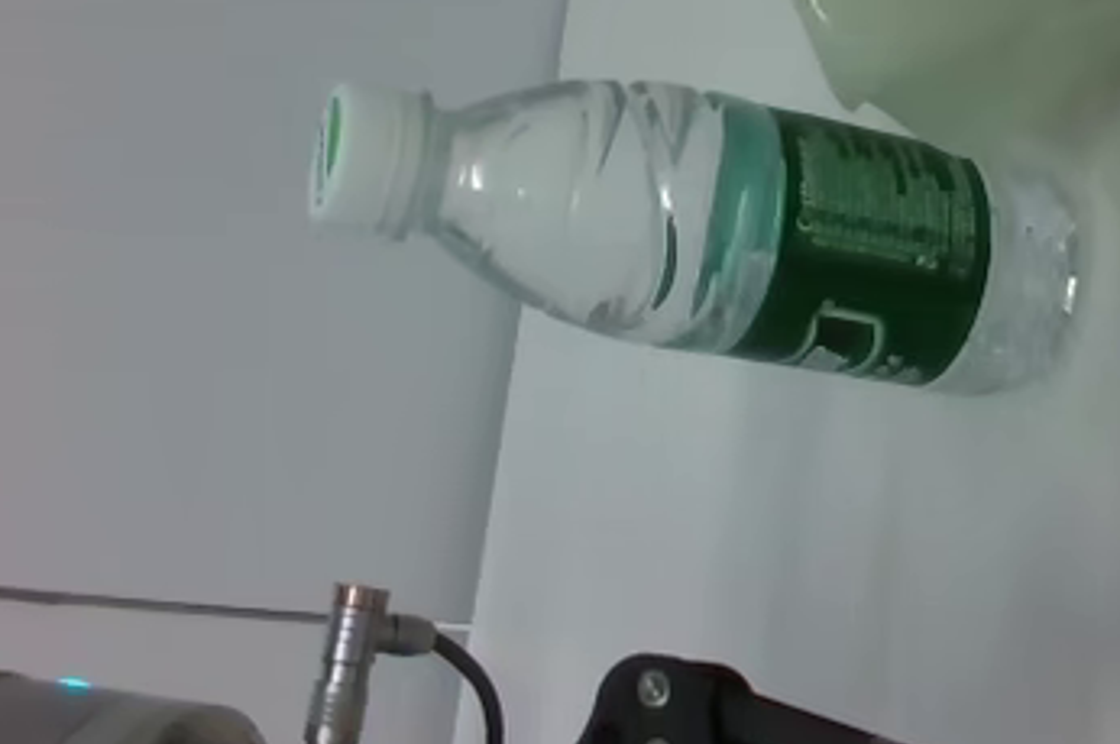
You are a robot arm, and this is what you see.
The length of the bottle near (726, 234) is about 17.8 centimetres.
